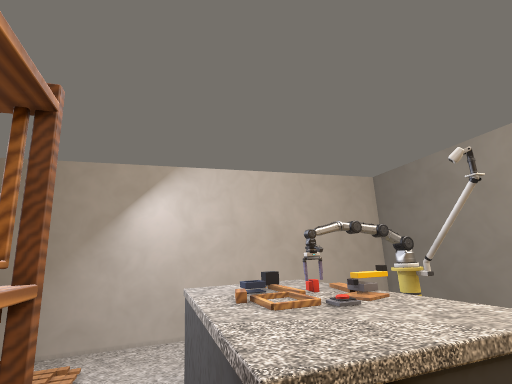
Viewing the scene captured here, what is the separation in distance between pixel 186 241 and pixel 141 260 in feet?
1.941

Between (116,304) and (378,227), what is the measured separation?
10.244 ft

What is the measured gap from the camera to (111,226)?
3527mm

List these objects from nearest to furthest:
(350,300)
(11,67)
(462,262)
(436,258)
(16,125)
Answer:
1. (11,67)
2. (16,125)
3. (350,300)
4. (462,262)
5. (436,258)

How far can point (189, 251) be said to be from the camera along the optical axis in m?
3.753

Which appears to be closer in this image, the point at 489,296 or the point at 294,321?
the point at 294,321

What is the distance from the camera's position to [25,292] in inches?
22.54

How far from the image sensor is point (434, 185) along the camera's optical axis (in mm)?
3872

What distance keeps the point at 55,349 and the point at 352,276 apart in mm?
3415

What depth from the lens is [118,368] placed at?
2695mm

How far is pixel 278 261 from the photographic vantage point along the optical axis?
411.2 cm

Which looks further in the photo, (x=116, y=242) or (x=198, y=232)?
(x=198, y=232)

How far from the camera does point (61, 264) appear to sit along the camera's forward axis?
3.275m

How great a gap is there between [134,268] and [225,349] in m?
3.159

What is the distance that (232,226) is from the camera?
13.166 ft

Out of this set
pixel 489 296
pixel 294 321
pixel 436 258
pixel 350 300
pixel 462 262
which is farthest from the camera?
pixel 436 258

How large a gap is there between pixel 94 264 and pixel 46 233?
3.160 meters

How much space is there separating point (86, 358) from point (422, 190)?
15.367ft

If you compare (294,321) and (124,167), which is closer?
(294,321)

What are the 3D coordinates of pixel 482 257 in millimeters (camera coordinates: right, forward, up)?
(2624, 3272, -759)

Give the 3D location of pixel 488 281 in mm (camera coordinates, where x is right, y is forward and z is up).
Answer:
(2639, 3206, -1016)

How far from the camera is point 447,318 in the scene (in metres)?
0.845

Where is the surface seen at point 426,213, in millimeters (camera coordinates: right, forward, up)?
(2401, 3978, -303)
